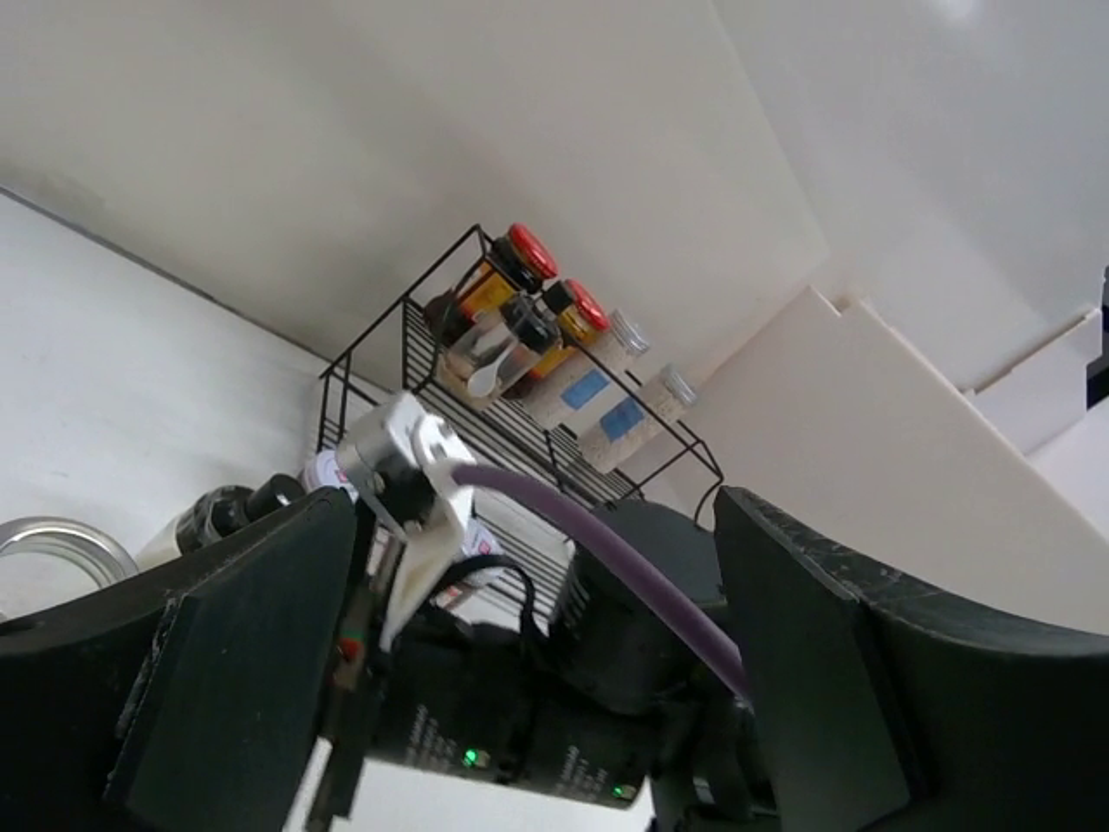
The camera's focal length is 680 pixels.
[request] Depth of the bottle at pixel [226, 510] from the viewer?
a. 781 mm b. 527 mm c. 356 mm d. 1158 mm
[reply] c. 356 mm
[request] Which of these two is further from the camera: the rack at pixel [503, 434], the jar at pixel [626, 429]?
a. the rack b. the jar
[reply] b. the jar
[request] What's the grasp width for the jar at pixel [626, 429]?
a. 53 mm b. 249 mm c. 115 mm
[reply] a. 53 mm
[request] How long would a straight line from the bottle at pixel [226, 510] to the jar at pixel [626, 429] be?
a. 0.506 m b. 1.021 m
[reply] a. 0.506 m
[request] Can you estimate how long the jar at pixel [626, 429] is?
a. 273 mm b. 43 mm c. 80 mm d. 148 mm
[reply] d. 148 mm
